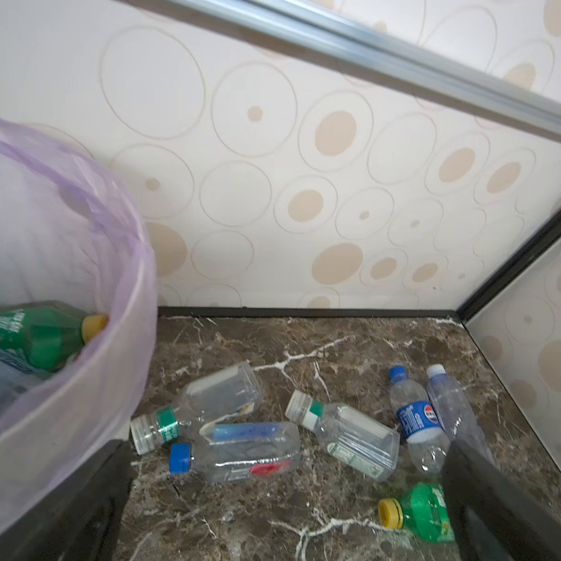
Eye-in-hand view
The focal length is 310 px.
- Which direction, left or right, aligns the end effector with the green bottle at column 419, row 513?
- right
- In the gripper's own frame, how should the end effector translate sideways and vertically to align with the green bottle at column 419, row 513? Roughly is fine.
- 18 cm to the right, 35 cm down
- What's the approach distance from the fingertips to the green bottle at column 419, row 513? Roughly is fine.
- approximately 18 cm
